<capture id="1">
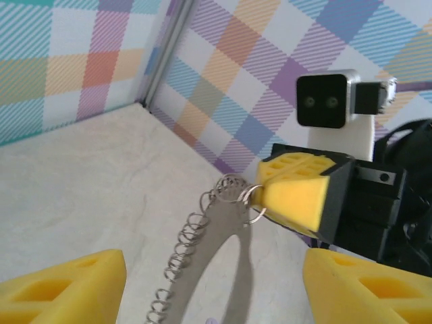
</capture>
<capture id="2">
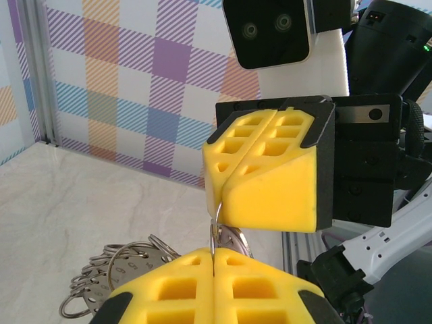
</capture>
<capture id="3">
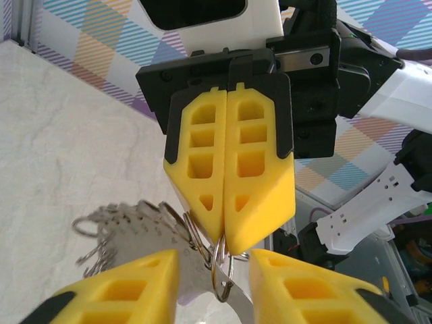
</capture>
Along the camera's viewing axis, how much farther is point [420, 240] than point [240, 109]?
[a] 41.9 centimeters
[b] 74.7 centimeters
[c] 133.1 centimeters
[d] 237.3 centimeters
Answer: [d]
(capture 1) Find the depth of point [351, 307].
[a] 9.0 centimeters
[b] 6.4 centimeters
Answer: [b]
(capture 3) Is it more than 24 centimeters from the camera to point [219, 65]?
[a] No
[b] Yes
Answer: [a]
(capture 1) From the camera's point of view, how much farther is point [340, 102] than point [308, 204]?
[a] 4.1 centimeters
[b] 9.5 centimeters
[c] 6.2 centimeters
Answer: [a]
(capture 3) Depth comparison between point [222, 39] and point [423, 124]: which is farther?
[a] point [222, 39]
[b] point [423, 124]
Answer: [b]
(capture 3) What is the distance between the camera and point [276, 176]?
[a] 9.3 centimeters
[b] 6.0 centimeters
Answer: [a]
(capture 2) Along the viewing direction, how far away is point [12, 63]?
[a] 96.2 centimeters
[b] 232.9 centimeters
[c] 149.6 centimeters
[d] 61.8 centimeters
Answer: [d]
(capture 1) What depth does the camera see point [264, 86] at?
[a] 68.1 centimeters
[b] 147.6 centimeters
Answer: [a]
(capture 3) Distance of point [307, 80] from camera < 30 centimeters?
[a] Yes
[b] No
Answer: [a]
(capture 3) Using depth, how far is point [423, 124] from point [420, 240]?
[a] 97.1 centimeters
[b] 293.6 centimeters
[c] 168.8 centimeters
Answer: [b]
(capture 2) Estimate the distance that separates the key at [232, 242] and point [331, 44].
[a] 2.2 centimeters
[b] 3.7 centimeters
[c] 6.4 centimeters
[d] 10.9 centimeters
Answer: [d]
